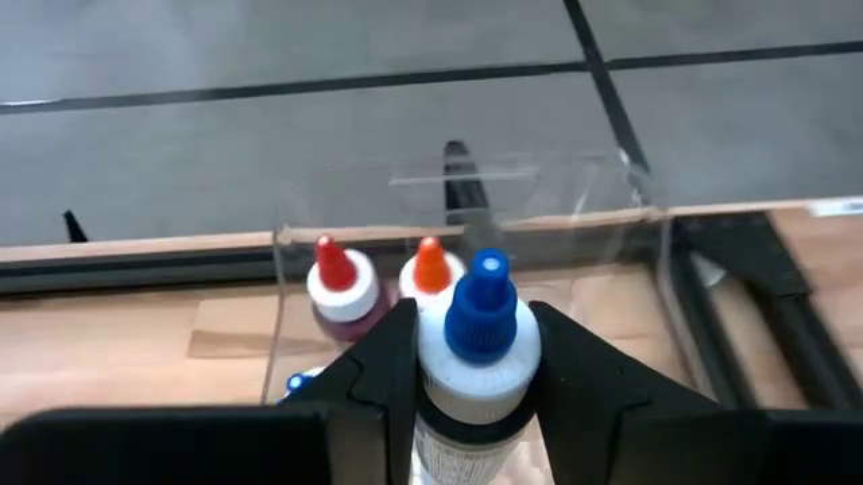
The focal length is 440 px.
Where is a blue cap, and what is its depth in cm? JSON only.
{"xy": [473, 353], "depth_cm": 8.6}
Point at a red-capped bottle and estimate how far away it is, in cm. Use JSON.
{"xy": [335, 286], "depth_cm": 17.4}
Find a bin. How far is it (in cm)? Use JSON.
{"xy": [290, 256], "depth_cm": 29.4}
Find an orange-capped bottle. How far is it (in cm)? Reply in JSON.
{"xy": [428, 270], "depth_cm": 16.4}
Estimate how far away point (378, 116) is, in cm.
166.7
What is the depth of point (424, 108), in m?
1.681
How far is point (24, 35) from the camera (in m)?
2.105
